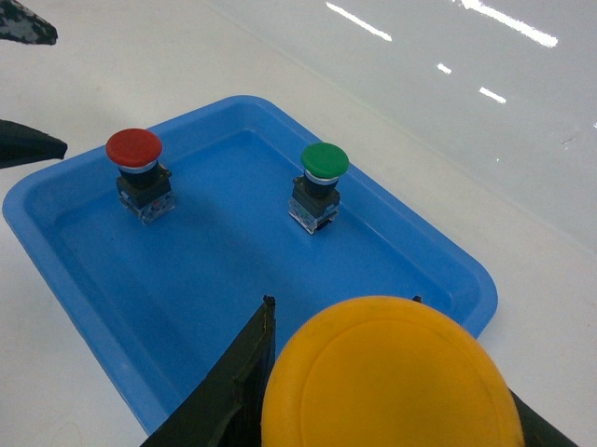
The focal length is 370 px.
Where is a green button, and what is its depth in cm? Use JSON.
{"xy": [326, 161], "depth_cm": 29.1}
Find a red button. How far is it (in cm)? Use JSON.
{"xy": [133, 150], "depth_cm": 26.8}
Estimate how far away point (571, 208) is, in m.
0.397
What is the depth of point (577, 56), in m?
0.363
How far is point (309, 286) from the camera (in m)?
0.307
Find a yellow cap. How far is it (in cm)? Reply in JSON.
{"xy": [392, 377], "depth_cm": 6.3}
